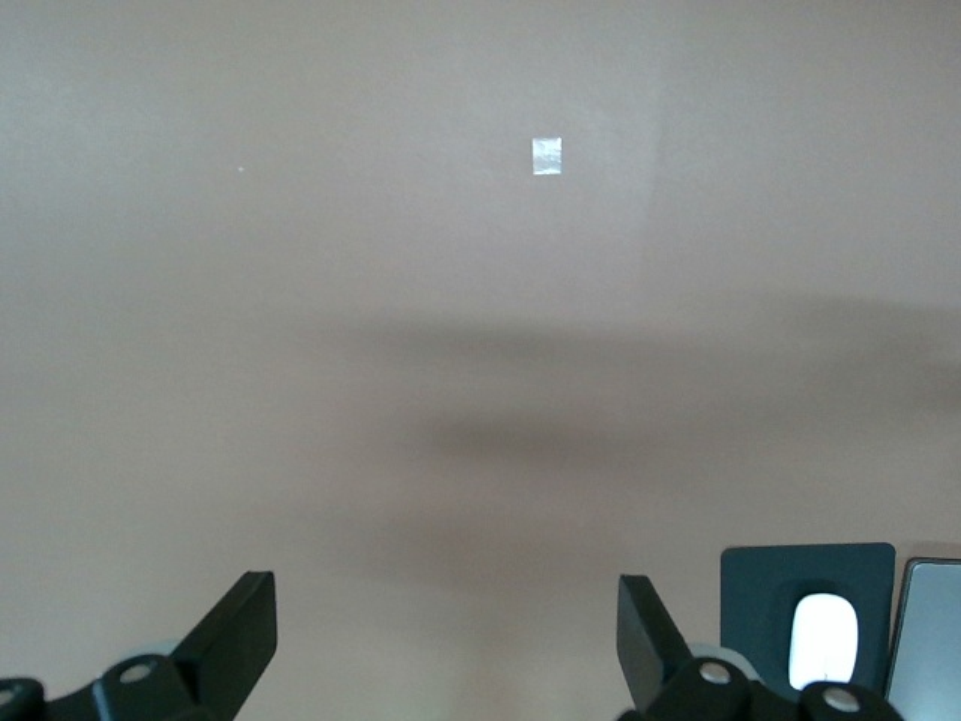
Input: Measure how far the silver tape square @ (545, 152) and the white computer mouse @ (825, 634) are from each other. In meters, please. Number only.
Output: 0.535
